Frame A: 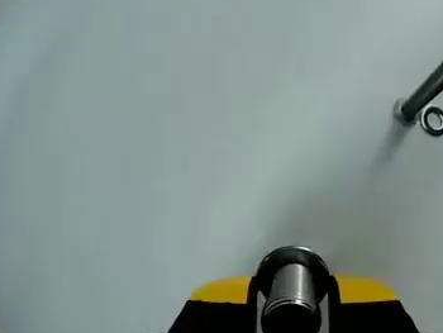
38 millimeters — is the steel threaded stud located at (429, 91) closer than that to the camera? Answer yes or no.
no

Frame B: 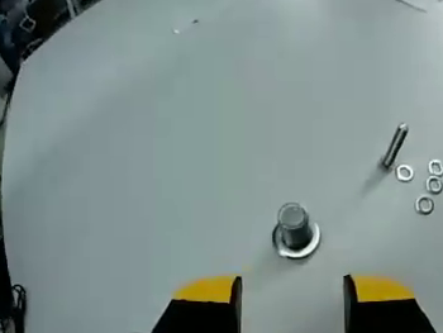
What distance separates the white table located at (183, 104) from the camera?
333 millimeters

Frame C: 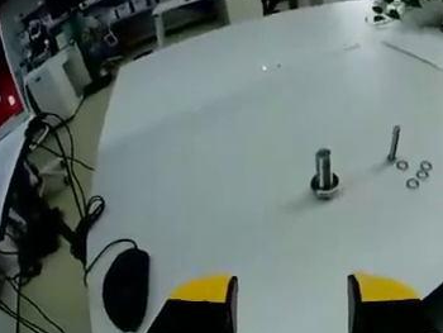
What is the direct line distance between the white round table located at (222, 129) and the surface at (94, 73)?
3633 millimeters

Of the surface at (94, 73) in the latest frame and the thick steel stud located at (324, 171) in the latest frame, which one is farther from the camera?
the surface at (94, 73) in the latest frame

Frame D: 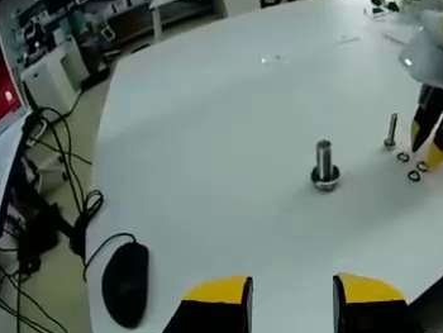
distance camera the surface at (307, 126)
417 millimeters

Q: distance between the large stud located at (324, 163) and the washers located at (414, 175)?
135 millimeters

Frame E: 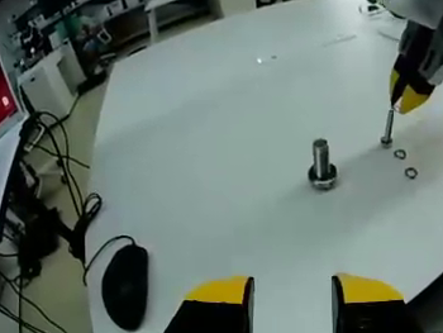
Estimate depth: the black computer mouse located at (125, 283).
292 millimeters

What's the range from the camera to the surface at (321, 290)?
242 millimeters

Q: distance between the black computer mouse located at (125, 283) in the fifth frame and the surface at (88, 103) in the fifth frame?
3381 millimeters

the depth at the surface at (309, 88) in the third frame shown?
521 millimeters

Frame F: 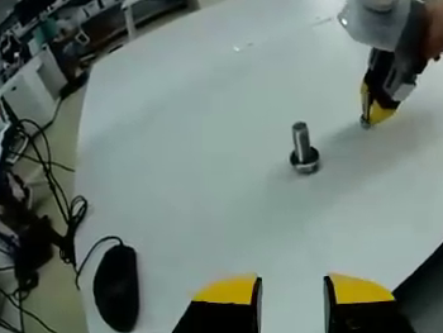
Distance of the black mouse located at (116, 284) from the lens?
287 millimeters

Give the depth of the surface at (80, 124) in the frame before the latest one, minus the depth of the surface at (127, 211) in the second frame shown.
2433 millimeters

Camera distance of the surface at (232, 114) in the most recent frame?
454 millimeters

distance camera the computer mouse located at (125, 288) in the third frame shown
289 millimeters

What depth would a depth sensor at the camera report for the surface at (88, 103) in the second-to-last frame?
3103 millimeters

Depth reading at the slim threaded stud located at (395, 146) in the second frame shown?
188 millimeters

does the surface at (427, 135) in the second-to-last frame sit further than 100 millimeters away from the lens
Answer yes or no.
yes

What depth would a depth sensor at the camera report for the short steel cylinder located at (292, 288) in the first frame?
88 millimeters

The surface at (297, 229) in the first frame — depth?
137 millimeters

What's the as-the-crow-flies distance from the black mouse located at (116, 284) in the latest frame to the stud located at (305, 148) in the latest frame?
282 millimeters

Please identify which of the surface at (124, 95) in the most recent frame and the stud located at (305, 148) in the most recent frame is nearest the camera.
the stud located at (305, 148) in the most recent frame

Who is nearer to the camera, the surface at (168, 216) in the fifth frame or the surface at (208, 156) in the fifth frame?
the surface at (168, 216) in the fifth frame

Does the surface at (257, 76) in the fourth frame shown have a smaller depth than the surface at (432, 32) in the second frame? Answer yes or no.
no

